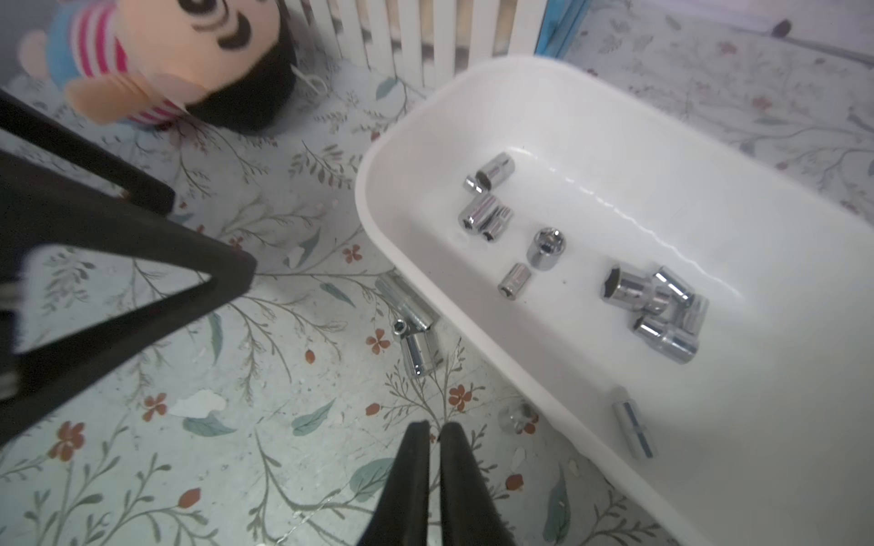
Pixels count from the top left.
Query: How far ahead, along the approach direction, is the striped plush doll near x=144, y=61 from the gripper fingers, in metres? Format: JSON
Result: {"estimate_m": 0.177}
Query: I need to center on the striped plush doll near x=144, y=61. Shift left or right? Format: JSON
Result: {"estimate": "left"}
